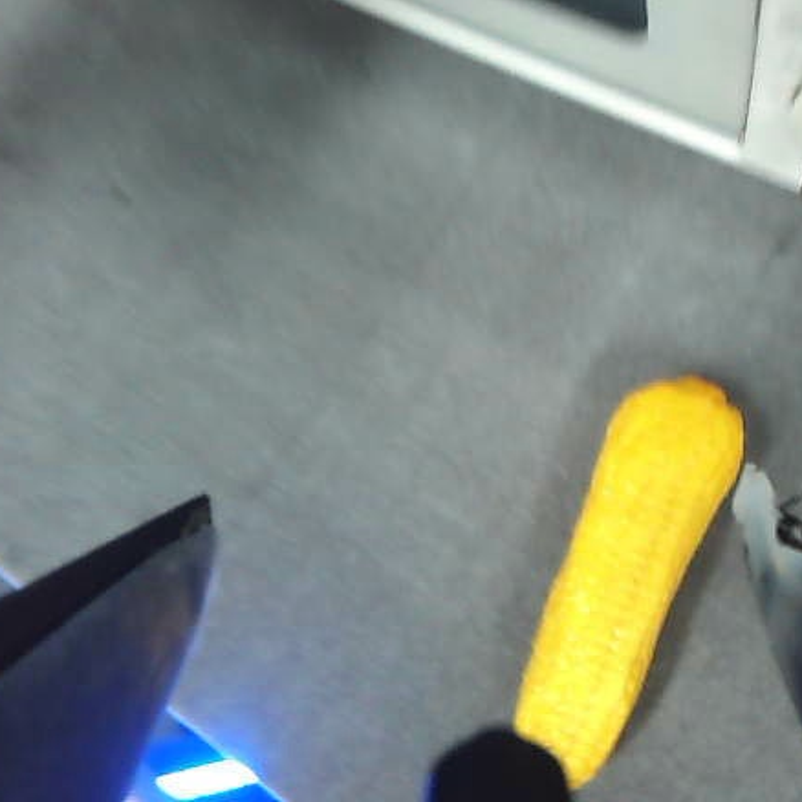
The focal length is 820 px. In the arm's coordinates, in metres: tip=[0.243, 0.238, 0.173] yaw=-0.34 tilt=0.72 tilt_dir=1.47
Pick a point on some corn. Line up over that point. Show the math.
Corn: pixel (638, 564)
Going straight down, the gripper lands at: (571, 578)
Error right in the image ≈ 0.022 m
Error up in the image ≈ 0.005 m
Image right, in the arm's axes = (cos(yaw), sin(yaw)) = (cos(-0.34), sin(-0.34)) = (0.943, -0.333)
Image up, in the arm's axes = (-sin(yaw), cos(yaw)) = (0.333, 0.943)
Move = error right * image right + error up * image up = 0.022 * (0.943, -0.333) + 0.005 * (0.333, 0.943) = (0.022, -0.003) m
Target = tip + move = (0.243, 0.238) + (0.022, -0.003) = (0.265, 0.235) m
Distance to move = sqrt(0.022^2 + (-0.003)^2) = 0.022 m
Lined up to begin with (within 0.02 m)? 0.022 >= 0.02, so no
